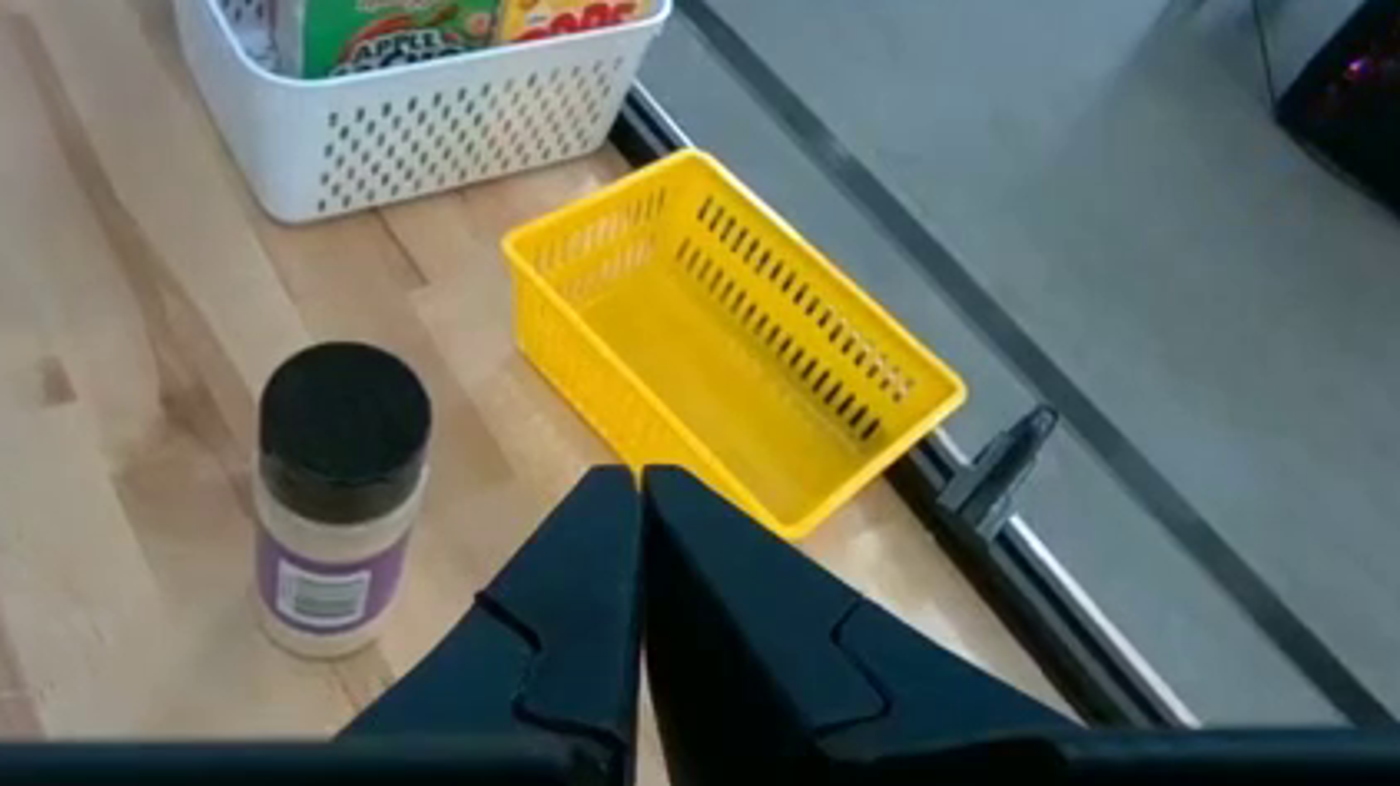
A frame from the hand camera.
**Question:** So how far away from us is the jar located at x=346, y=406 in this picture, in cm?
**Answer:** Approx. 28.1 cm

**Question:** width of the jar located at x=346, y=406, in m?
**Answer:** Approx. 0.043 m

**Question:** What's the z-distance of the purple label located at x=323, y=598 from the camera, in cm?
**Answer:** Approx. 32.0 cm

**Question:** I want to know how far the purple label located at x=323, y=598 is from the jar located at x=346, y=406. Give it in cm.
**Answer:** Approx. 7.2 cm

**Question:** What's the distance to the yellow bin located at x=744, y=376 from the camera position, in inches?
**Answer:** Approx. 17.9 in

